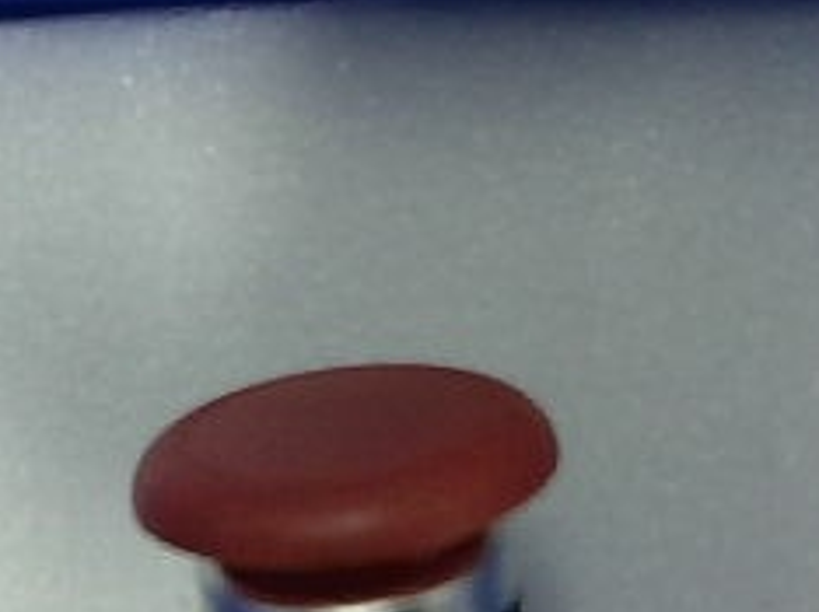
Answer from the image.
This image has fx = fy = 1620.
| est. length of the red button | 4.0 cm |
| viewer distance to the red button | 14.8 cm |
